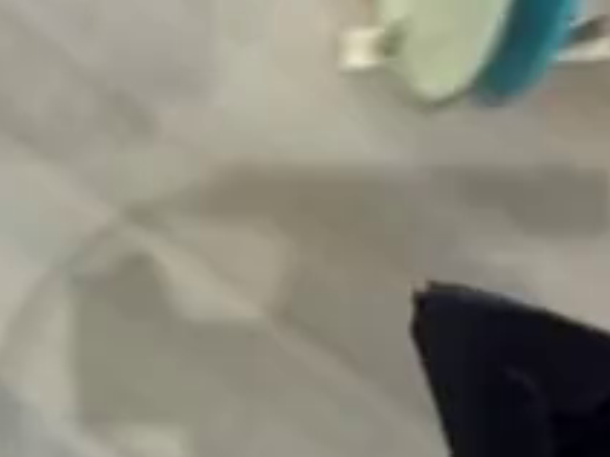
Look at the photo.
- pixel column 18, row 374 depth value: 45 centimetres
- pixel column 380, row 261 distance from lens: 47 centimetres
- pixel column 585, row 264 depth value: 48 centimetres
